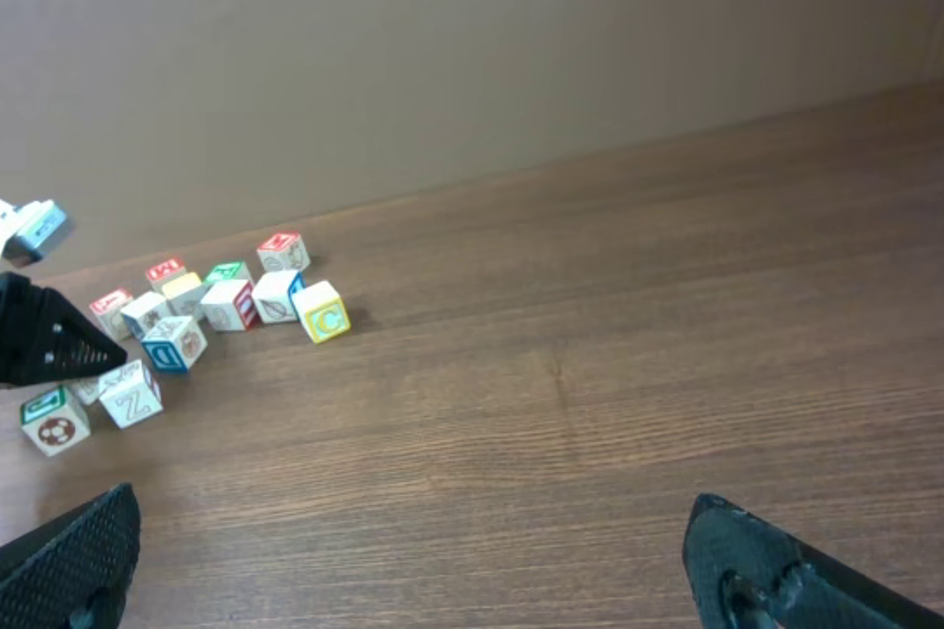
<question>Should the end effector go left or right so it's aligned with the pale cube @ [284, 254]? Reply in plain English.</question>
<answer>Left, judging by the image.</answer>
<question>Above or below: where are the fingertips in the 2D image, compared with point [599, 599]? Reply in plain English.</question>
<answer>The fingertips appear above point [599, 599] in the 2D image.</answer>
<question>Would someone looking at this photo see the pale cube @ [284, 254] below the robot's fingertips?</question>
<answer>No.</answer>
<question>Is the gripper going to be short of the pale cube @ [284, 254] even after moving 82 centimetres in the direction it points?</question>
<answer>No.</answer>
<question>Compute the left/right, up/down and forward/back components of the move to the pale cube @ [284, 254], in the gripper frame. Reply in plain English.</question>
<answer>The gripper should go 11.4 centimetres left, 8.7 centimetres down and 39.7 centimetres forward.</answer>
